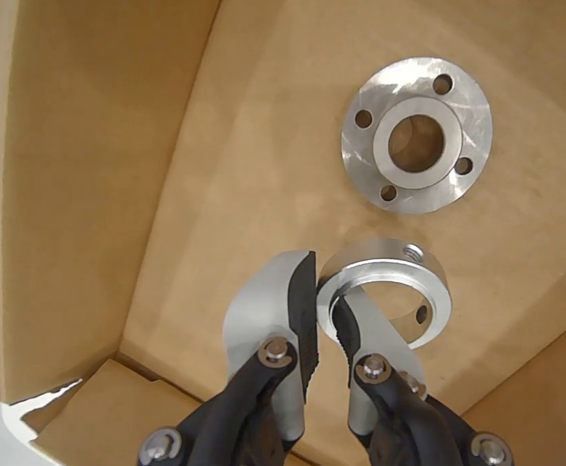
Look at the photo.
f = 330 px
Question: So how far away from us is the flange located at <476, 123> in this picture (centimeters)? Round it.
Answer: Around 12 cm.

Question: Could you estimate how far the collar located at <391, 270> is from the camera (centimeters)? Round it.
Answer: Estimated at 11 cm.

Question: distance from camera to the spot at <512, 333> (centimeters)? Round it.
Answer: Somewhere near 14 cm.

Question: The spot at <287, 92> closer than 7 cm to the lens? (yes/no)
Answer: No.

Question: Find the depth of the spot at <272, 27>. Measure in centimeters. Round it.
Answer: 14 cm from the camera.

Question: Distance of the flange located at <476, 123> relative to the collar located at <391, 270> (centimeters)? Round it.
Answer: It comes to 6 cm.

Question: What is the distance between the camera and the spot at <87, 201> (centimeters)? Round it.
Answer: Somewhere near 15 cm.

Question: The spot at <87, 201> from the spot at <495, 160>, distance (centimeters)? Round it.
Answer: Around 17 cm, point to point.

